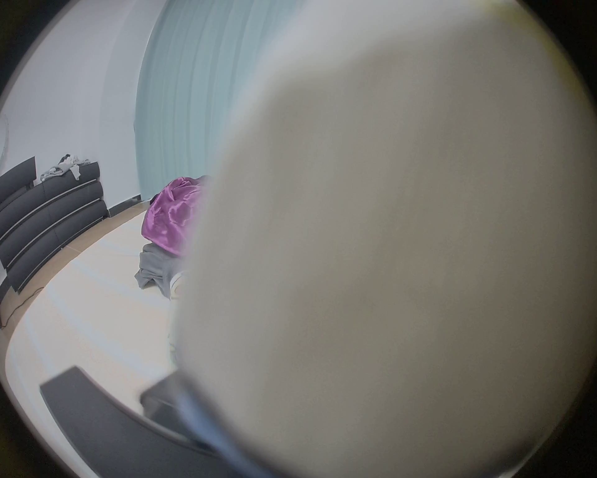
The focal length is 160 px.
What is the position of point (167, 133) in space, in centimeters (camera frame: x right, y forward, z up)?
(-125.2, 111.3, 101.3)

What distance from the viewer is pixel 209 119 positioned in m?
1.107

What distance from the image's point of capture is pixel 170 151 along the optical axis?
3.953 ft

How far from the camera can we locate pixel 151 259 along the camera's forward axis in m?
0.165

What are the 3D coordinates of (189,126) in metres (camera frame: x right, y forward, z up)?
(-0.981, 1.113, 1.031)

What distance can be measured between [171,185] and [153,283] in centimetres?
15.1

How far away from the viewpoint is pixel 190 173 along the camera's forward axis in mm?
1338

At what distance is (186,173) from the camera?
1.334 metres

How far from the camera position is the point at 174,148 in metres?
1.198

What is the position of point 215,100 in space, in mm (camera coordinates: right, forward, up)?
(-701, 1021, 1191)

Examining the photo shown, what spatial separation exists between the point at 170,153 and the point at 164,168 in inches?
7.09

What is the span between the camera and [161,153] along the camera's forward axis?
3.937 ft

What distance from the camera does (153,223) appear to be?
17.3cm

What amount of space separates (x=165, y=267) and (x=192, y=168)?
161.3cm

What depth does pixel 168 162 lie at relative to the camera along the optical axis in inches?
49.66
